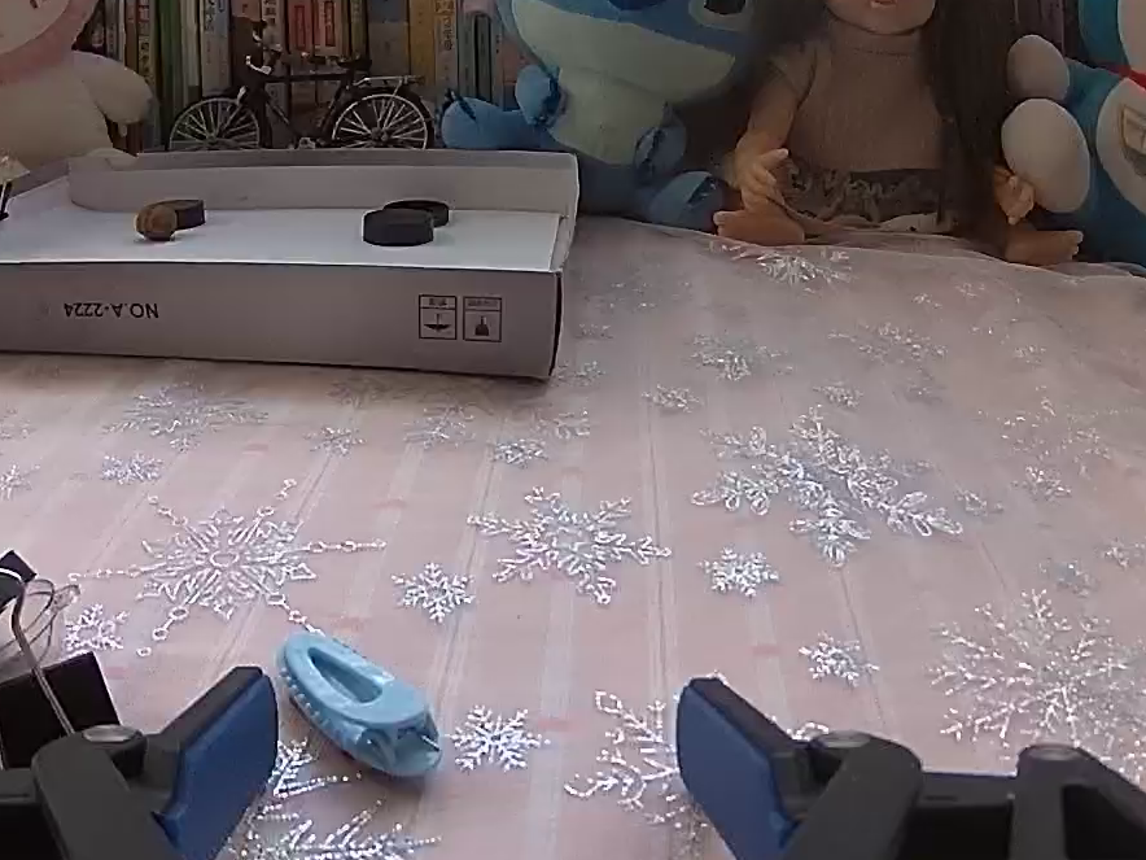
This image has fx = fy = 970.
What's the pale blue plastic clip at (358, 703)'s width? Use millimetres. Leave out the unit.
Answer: 17
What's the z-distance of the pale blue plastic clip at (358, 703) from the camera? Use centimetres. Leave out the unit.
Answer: 16.5
